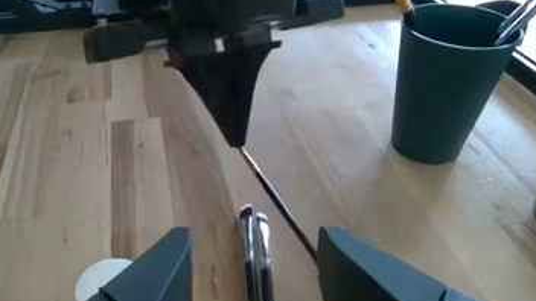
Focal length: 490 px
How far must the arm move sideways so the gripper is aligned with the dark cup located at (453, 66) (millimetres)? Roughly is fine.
right 148 mm
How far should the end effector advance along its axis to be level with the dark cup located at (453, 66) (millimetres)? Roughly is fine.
238 mm
